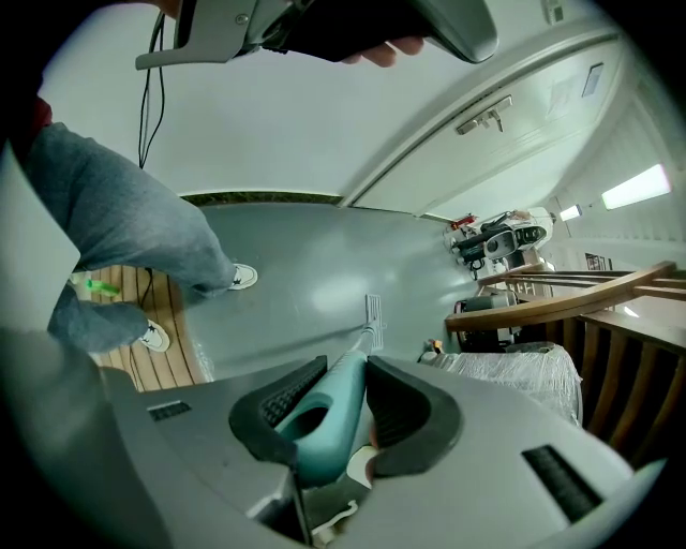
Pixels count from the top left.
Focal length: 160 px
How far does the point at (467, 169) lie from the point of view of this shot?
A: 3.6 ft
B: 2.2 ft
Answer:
A
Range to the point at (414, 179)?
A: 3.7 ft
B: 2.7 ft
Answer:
A
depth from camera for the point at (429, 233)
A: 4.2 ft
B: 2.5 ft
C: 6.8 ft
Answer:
C
